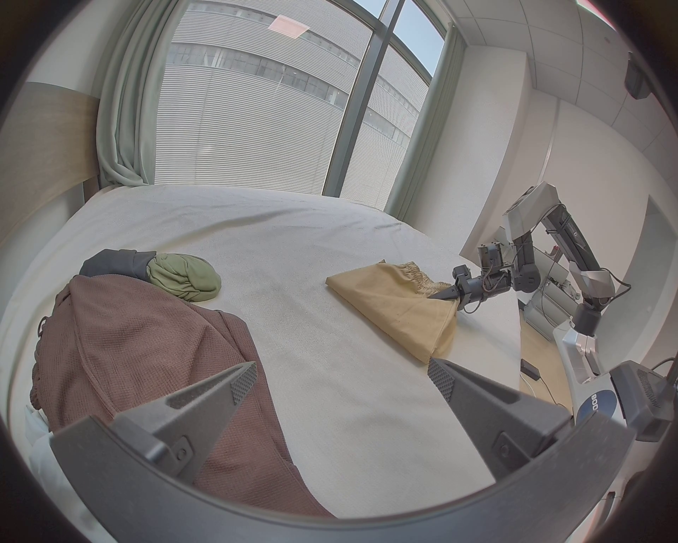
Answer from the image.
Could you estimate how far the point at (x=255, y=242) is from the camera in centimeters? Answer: 43.8 cm
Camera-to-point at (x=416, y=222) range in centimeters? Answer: 204.5 cm
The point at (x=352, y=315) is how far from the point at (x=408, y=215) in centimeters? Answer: 202.1 cm
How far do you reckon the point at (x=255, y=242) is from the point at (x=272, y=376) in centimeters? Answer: 34.0 cm
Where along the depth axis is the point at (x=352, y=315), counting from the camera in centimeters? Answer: 33.1 cm
